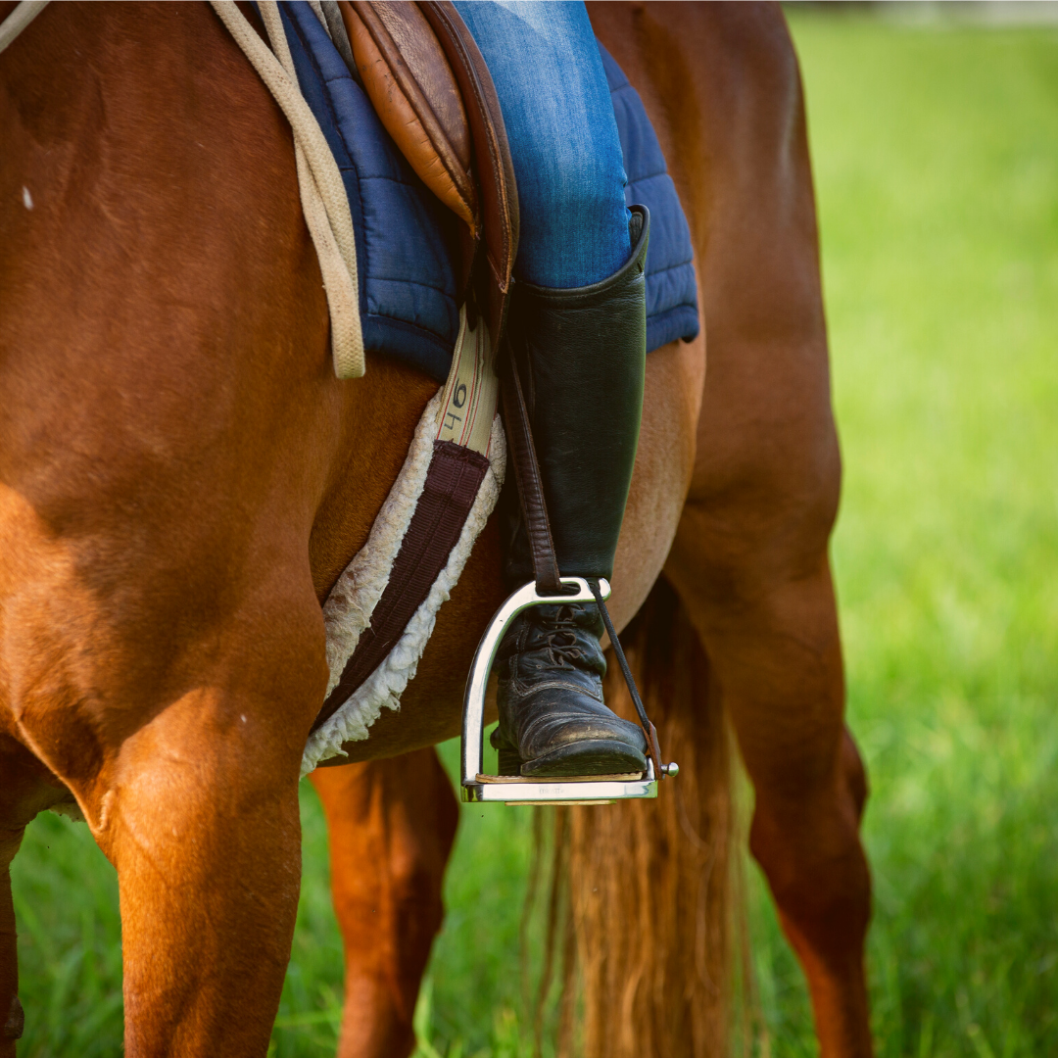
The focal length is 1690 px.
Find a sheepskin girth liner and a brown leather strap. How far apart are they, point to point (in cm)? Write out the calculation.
Sheepskin girth liner: pixel (412, 552), depth ≈ 121.3 cm
Brown leather strap: pixel (528, 478), depth ≈ 126.9 cm
Difference in the image plane ≈ 9.9 cm
Depth difference = 126.9 - 121.3 = 5.6 cm
Total distance = √(difference in the image plane² + depth difference²) = √(9.9² + 5.6²) = 11.4 cm
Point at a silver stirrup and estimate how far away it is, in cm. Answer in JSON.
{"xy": [476, 725], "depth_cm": 124.4}
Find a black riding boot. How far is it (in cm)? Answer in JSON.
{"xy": [581, 515], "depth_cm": 131.6}
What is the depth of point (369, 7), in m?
1.193
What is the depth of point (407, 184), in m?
1.201
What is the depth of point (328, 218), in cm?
112.5
